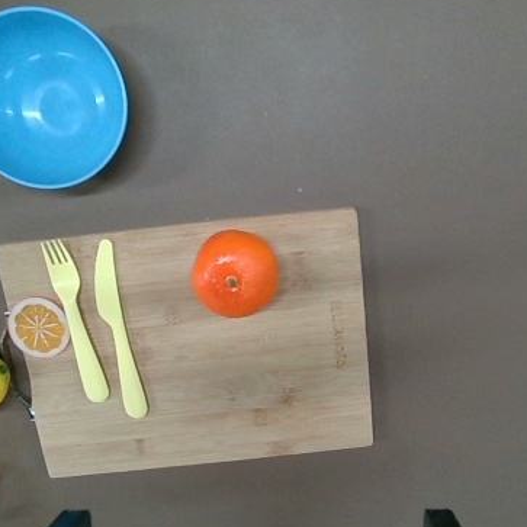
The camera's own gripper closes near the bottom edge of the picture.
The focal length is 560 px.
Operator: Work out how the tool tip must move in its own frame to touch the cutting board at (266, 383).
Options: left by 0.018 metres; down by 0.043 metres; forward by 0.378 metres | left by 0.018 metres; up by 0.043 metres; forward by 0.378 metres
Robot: left by 0.018 metres; down by 0.043 metres; forward by 0.378 metres
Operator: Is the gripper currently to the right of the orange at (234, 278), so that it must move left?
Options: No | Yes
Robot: Yes
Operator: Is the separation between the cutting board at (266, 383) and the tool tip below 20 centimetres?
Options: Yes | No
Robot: No
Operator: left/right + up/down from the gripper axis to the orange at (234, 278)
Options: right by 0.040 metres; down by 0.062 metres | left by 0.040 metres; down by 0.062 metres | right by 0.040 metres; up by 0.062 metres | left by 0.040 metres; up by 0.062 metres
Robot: left by 0.040 metres; up by 0.062 metres
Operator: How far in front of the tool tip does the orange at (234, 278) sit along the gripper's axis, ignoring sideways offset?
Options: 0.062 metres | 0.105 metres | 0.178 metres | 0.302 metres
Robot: 0.302 metres
